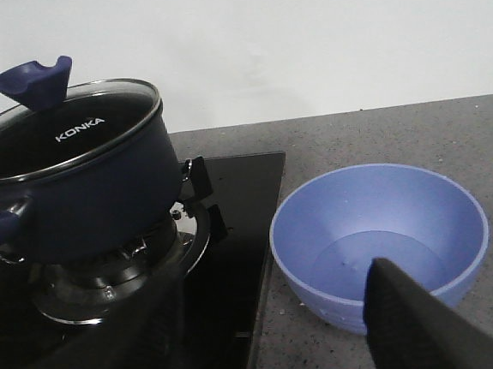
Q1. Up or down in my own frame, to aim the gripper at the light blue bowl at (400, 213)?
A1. Down

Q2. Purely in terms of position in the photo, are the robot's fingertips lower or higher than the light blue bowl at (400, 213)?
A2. Lower

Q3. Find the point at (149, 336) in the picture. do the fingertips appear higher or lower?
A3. Higher

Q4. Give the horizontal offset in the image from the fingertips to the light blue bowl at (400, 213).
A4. Right by 4.4 inches

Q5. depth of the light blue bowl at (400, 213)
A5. 14.7 inches

